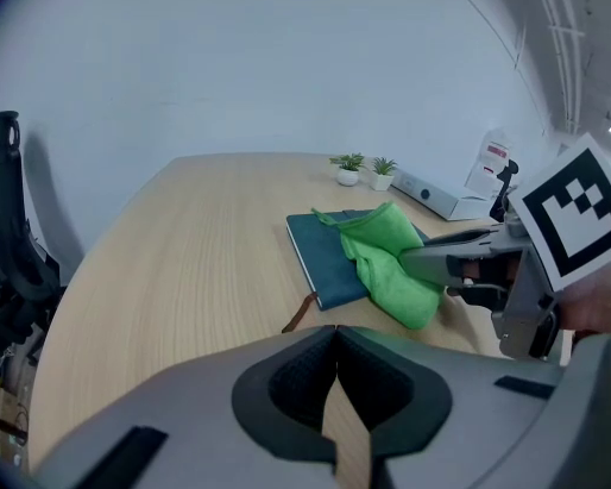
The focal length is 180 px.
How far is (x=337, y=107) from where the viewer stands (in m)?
0.715

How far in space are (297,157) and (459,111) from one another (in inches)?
53.77

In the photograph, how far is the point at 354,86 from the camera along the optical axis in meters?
0.665

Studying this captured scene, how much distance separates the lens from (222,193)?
0.370 meters

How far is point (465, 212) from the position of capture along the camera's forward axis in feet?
1.095

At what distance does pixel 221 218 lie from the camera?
293 millimetres

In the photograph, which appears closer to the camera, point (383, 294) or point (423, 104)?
point (383, 294)

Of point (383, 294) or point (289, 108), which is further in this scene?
point (289, 108)

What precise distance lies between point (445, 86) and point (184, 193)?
154.7cm

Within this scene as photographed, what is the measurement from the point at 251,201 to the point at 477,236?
357 mm

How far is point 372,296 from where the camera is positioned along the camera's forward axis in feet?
0.568

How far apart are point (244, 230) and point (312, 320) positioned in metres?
0.172

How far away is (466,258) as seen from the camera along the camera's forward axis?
4.08 inches

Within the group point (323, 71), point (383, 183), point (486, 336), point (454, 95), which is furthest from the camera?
point (454, 95)

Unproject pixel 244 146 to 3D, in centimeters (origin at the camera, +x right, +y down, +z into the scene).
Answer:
(-28.3, -42.7, 73.1)

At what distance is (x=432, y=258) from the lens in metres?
0.135

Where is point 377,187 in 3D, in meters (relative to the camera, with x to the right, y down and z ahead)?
(0.189, -0.153, 0.438)

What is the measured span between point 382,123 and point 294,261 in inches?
39.16

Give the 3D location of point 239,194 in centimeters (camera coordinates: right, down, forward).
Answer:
(-14.1, -10.4, 36.8)

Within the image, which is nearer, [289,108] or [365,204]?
[365,204]

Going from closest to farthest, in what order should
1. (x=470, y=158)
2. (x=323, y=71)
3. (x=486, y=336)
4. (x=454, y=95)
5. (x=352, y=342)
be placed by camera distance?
(x=352, y=342)
(x=486, y=336)
(x=323, y=71)
(x=454, y=95)
(x=470, y=158)

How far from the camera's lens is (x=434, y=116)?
83.8 centimetres

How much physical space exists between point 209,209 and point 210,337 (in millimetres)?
237
